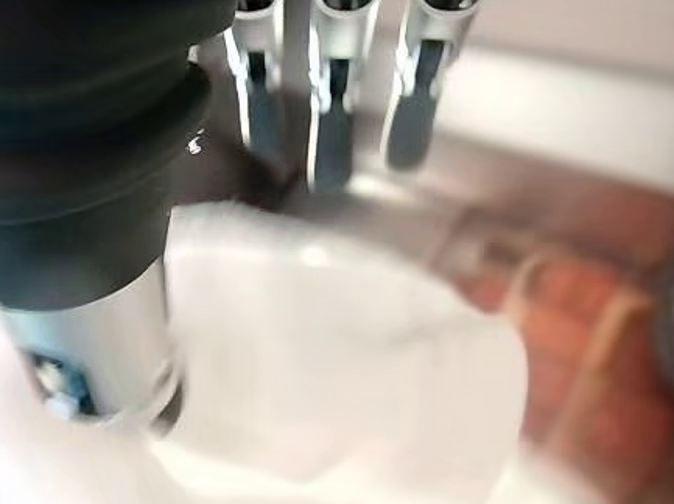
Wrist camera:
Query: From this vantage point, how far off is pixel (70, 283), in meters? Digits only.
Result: 0.078
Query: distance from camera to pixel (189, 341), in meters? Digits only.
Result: 0.204
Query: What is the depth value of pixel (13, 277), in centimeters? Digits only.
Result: 7.3
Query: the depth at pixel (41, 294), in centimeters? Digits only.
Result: 7.8
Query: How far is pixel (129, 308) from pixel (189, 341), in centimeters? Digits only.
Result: 11.8
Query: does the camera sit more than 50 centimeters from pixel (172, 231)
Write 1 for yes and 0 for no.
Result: 0
